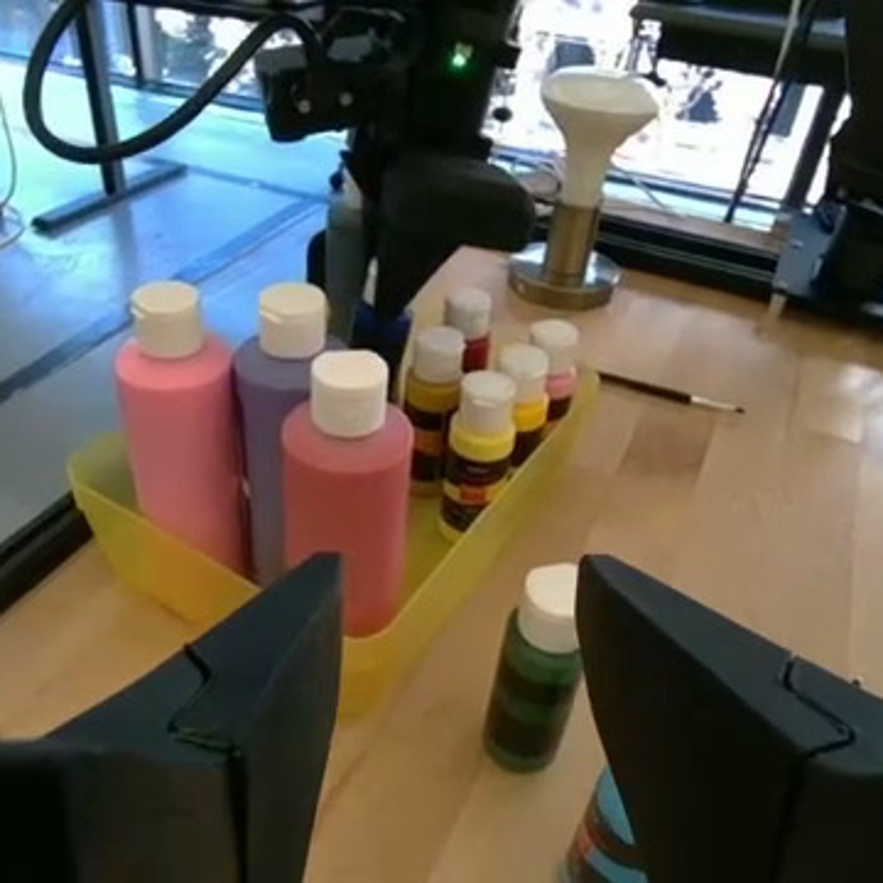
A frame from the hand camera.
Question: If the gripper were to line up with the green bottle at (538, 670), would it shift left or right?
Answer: Going by the photo, right.

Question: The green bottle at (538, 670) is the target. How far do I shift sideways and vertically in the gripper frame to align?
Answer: The gripper should go 0.047 meters to the right and 0.126 meters down.

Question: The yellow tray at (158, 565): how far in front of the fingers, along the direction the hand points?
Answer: 0.234 meters or so.

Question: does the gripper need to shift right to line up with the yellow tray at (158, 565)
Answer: No.

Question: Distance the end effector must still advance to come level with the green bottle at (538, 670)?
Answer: It's 0.157 meters.

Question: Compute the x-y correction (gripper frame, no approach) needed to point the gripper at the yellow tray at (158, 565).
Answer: In gripper coordinates, pointing the fingers straight at the yellow tray at (158, 565) calls for a shift of 0.117 meters to the left and 0.123 meters down.

